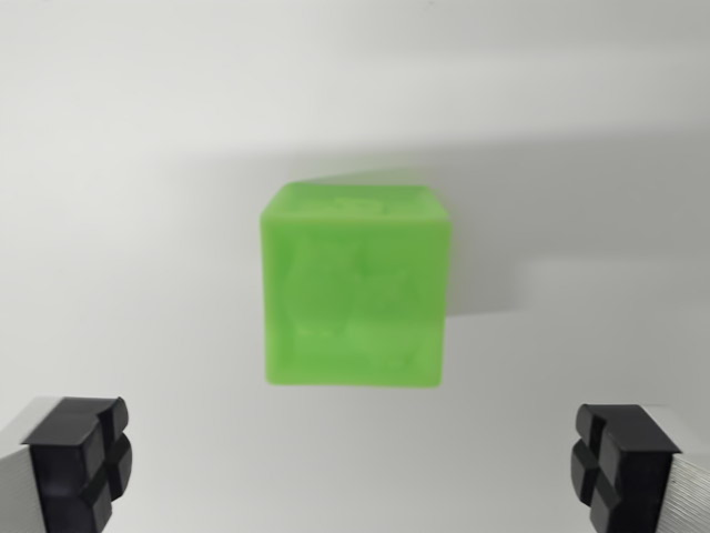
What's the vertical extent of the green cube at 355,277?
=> 53 millimeters
